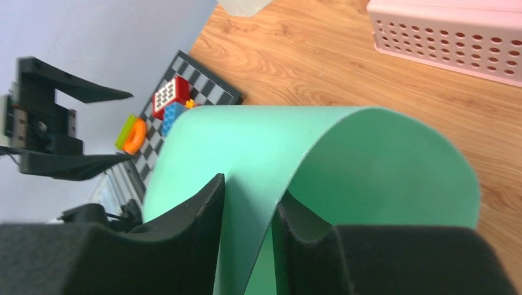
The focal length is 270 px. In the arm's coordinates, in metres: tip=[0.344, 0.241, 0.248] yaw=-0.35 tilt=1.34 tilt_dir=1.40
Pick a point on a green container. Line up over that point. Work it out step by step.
Green container: at (341, 174)
Spot straight below the gripper: (248, 180)
Error right in the picture ~ 0.027 m
Error up in the picture ~ 0.019 m
Picture right, in the arm's axes = (cos(yaw), sin(yaw)) = (cos(-0.35), sin(-0.35)) = (0.939, -0.343)
Picture up, in the arm's axes = (-sin(yaw), cos(yaw)) = (0.343, 0.939)
Move = error right * picture right + error up * picture up = 0.027 * (0.939, -0.343) + 0.019 * (0.343, 0.939) = (0.032, 0.009) m
Target = tip + move = (0.344, 0.241) + (0.032, 0.009) = (0.376, 0.250) m
Distance to move = sqrt(0.032**2 + 0.009**2) = 0.033 m
Lined up to begin with (within 0.02 m)? 0.033 >= 0.02, so no
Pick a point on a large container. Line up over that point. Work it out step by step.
Large container: at (455, 35)
Spot straight below the gripper: (248, 180)
Error right in the picture ~ 0.135 m
Error up in the picture ~ 0.171 m
Picture right, in the arm's axes = (cos(yaw), sin(yaw)) = (cos(-0.35), sin(-0.35)) = (0.939, -0.343)
Picture up, in the arm's axes = (-sin(yaw), cos(yaw)) = (0.343, 0.939)
Move = error right * picture right + error up * picture up = 0.135 * (0.939, -0.343) + 0.171 * (0.343, 0.939) = (0.185, 0.114) m
Target = tip + move = (0.344, 0.241) + (0.185, 0.114) = (0.529, 0.355) m
Distance to move = sqrt(0.185**2 + 0.114**2) = 0.217 m
Lined up to begin with (within 0.02 m)? 0.217 >= 0.02, so no
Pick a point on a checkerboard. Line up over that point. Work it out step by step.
Checkerboard: at (212, 91)
Spot straight below the gripper: (248, 180)
Error right in the picture ~ -0.262 m
Error up in the picture ~ 0.286 m
Picture right, in the arm's axes = (cos(yaw), sin(yaw)) = (cos(-0.35), sin(-0.35)) = (0.939, -0.343)
Picture up, in the arm's axes = (-sin(yaw), cos(yaw)) = (0.343, 0.939)
Move = error right * picture right + error up * picture up = -0.262 * (0.939, -0.343) + 0.286 * (0.343, 0.939) = (-0.148, 0.358) m
Target = tip + move = (0.344, 0.241) + (-0.148, 0.358) = (0.196, 0.599) m
Distance to move = sqrt((-0.148)**2 + 0.358**2) = 0.387 m
Lined up to begin with (within 0.02 m)? 0.387 >= 0.02, so no
